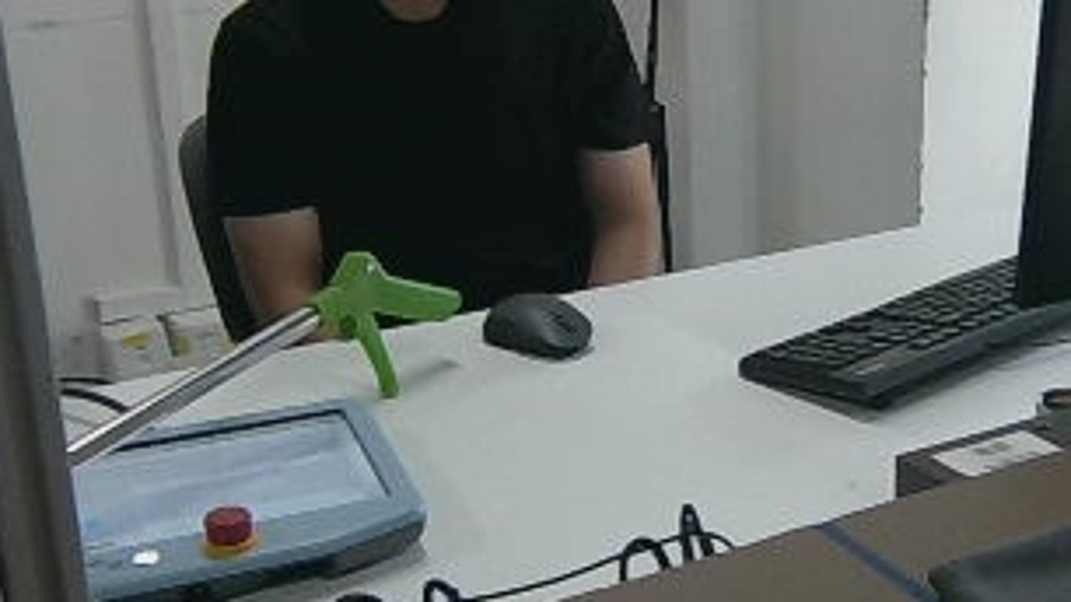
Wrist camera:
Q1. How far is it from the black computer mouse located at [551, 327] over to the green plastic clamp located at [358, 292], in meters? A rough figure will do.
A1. Roughly 0.20 meters.

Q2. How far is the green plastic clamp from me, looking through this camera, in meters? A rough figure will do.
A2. Roughly 1.29 meters.

